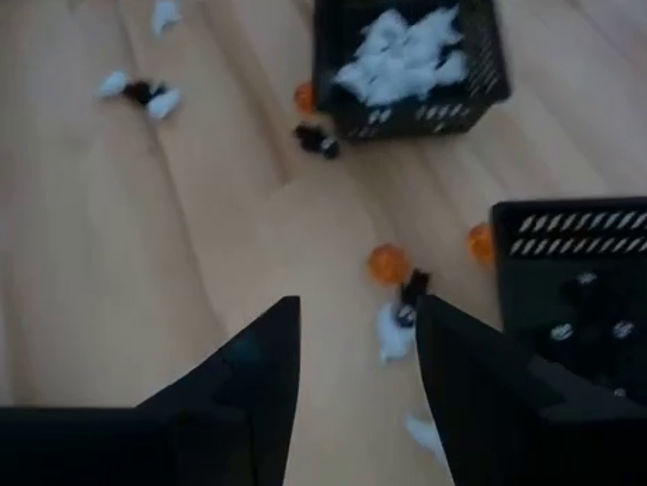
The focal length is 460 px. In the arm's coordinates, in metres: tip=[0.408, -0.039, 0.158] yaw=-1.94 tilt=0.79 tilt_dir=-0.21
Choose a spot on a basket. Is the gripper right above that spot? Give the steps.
Basket: at (350, 0)
Spot straight below the gripper: (378, 386)
Error right in the image: about -0.005 m
Error up in the image: about 0.285 m
Image right, in the arm's axes = (cos(yaw), sin(yaw)) = (cos(-1.94), sin(-1.94)) = (-0.361, -0.933)
Image up, in the arm's axes = (-sin(yaw), cos(yaw)) = (0.933, -0.361)
Move = error right * image right + error up * image up = -0.005 * (-0.361, -0.933) + 0.285 * (0.933, -0.361) = (0.268, -0.098) m
New position = tip + move = (0.408, -0.039) + (0.268, -0.098) = (0.676, -0.137) m
Distance to move = sqrt(0.268^2 + (-0.098)^2) = 0.285 m
Lined up (within 0.02 m)? 0.285 >= 0.02, so no
